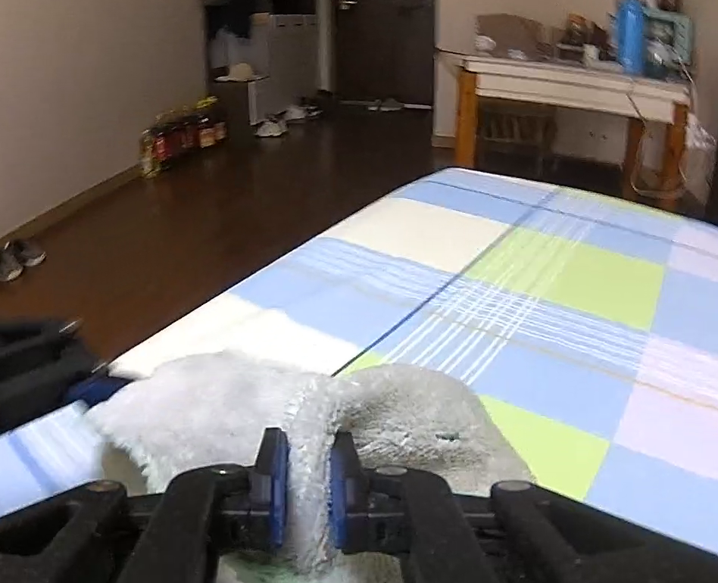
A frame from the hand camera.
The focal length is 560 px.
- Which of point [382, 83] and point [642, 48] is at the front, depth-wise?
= point [642, 48]
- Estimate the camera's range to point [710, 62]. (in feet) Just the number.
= 8.1
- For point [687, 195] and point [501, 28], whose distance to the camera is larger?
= point [501, 28]
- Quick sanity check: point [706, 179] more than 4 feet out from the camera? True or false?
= true
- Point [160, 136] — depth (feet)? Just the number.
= 10.3
